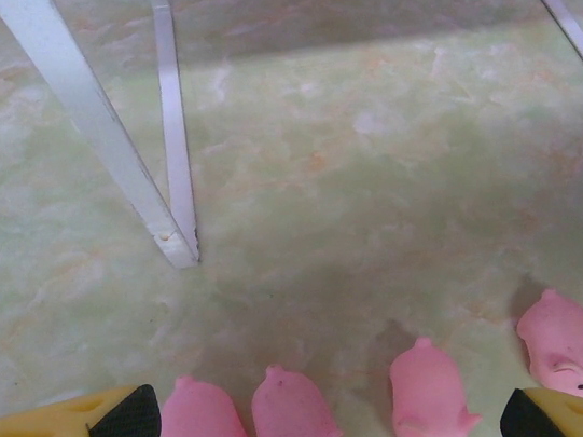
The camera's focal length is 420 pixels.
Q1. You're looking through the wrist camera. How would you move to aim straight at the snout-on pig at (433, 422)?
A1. 0.039 meters to the right, 0.064 meters down

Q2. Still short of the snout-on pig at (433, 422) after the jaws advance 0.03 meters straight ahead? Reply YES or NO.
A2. YES

